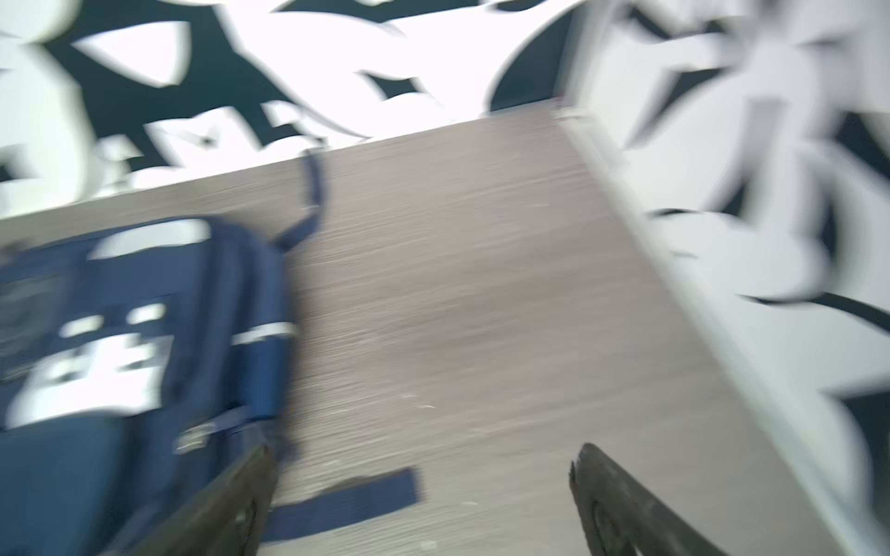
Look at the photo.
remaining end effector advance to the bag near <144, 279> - 22 cm
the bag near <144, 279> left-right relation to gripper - left
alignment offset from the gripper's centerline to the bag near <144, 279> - 28 cm left, 5 cm down
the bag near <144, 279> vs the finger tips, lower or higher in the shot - higher
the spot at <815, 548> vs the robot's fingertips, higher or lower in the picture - lower
